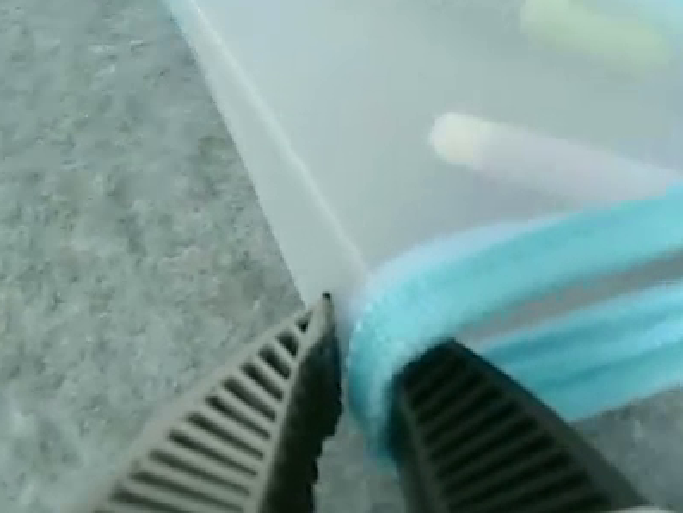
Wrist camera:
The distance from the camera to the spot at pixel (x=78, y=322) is 20.7 centimetres.
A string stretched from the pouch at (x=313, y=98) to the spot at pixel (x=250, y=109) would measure 1.9 centimetres.
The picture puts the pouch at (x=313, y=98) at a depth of 20.1 centimetres.
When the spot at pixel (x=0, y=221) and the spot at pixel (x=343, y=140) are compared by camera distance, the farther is the spot at pixel (x=0, y=221).
